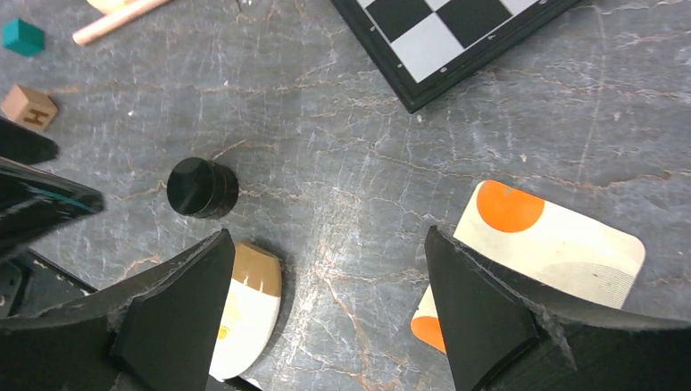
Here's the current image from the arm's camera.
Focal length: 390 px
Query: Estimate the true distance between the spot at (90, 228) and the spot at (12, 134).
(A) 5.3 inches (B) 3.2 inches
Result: (A)
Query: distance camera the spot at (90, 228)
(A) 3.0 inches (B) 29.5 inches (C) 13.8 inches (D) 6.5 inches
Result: (C)
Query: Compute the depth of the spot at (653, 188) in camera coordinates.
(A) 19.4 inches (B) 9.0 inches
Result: (B)
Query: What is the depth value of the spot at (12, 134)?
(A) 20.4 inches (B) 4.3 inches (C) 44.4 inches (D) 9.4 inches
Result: (D)
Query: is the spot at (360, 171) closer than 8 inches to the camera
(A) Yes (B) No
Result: (B)
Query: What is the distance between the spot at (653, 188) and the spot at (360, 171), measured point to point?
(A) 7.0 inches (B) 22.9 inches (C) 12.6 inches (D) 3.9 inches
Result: (A)
